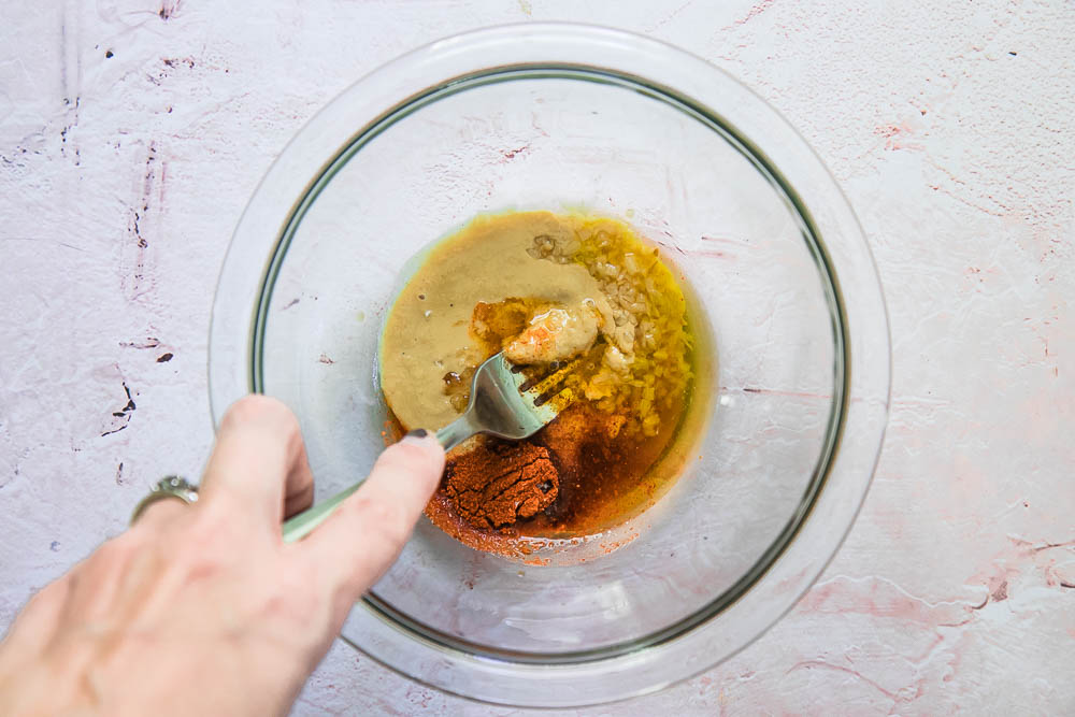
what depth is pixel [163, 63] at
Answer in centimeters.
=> 29.6 cm
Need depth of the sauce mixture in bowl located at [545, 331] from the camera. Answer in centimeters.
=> 28.2 cm
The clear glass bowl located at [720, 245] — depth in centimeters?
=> 28.5 cm
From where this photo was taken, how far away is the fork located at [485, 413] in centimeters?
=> 27.6 cm
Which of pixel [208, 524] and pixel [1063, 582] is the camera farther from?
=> pixel [1063, 582]
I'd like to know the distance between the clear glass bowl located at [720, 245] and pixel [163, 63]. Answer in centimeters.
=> 20.6 cm
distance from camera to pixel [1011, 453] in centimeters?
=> 30.3 cm
